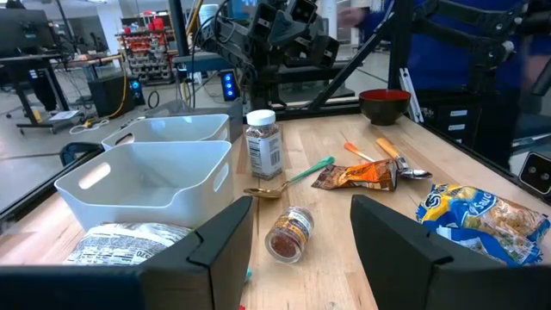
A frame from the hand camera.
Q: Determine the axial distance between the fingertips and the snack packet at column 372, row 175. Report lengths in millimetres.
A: Around 266 millimetres.
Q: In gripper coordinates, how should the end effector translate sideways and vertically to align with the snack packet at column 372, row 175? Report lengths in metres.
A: Right 0.122 metres; down 0.102 metres.
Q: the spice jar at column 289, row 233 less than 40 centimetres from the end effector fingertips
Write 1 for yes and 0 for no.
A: 1
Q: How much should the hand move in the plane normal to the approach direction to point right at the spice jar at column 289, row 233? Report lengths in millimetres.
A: Right 1 millimetre; down 113 millimetres.
